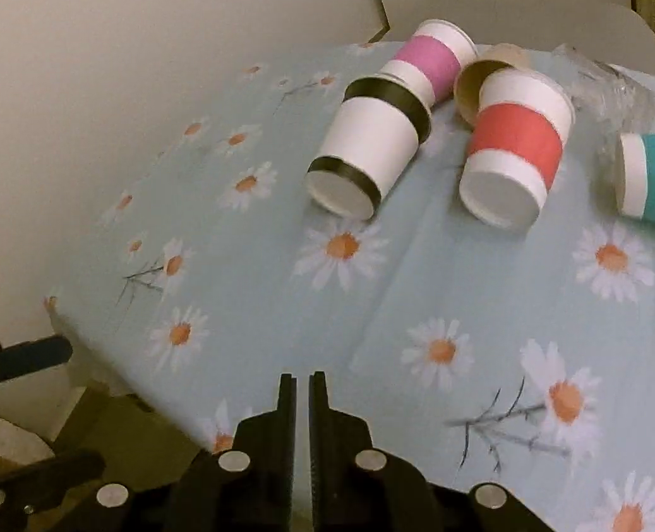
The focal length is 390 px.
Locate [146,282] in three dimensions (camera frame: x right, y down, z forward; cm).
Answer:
(-15.9, 1.3, 31.6)

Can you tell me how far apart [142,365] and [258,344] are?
0.10m

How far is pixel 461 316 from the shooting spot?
209 millimetres

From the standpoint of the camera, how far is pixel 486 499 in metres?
0.07

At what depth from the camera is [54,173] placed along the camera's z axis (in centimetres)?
58.7

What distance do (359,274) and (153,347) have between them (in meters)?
0.16

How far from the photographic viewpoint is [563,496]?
132mm

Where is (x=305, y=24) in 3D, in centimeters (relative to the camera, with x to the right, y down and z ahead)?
(-5.6, -76.9, 106.1)

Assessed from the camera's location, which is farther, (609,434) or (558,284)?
(558,284)

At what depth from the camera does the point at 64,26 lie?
1.661ft

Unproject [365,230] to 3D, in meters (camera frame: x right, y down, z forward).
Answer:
(0.027, -0.025, 0.271)

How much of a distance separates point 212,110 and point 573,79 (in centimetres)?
44.8

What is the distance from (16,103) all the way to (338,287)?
0.68m

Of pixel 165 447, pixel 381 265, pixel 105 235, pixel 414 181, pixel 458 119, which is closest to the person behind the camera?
pixel 381 265

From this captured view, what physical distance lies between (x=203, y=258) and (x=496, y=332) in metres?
0.23

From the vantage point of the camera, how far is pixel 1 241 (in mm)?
521

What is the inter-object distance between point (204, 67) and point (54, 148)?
413mm

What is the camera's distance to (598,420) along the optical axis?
14.7 centimetres

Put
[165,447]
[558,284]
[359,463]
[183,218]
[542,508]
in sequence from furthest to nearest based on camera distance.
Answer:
[165,447] → [183,218] → [558,284] → [542,508] → [359,463]

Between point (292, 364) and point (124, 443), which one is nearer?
point (292, 364)

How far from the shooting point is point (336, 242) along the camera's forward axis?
273 mm

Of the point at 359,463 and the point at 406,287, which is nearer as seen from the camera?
the point at 359,463

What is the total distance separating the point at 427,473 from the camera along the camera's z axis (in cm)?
16.3
